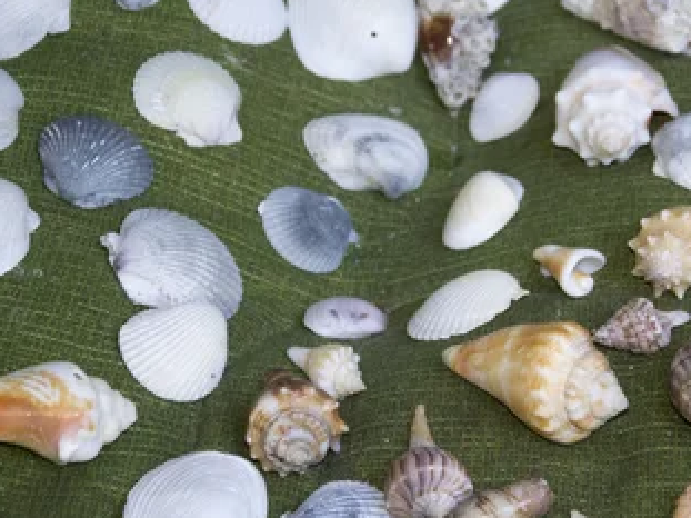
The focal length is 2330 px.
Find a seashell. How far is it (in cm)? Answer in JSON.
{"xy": [663, 5], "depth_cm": 82.5}
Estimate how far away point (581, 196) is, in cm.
80.1
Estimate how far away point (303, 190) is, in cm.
80.7
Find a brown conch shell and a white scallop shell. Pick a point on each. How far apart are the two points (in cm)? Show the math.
Brown conch shell: pixel (543, 376), depth: about 71.8 cm
White scallop shell: pixel (196, 505), depth: about 70.7 cm
Gap in the image plane: about 11.2 cm
Depth gap = 71.8 - 70.7 = 1.1 cm
Total distance = sqrt(gap in the image plane^2 + depth gap^2) = sqrt(11.2^2 + 1.1^2) = 11.3 cm
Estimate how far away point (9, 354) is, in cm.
73.7
